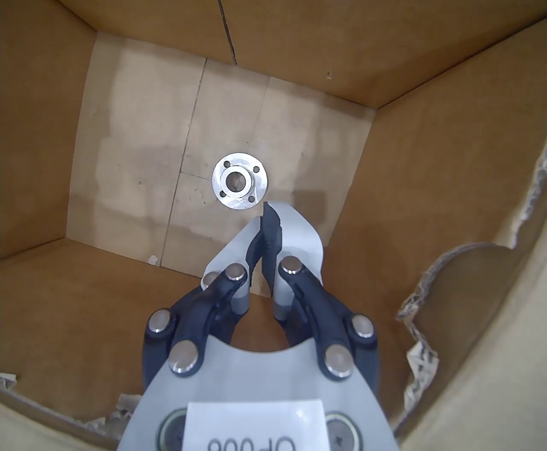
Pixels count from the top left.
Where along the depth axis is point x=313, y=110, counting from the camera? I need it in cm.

about 19.5 cm

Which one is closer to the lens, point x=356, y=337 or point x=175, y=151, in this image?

point x=356, y=337

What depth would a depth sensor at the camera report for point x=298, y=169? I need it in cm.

about 20.7 cm

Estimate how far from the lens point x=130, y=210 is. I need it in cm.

about 22.0 cm

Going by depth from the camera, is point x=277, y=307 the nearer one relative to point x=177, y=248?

yep

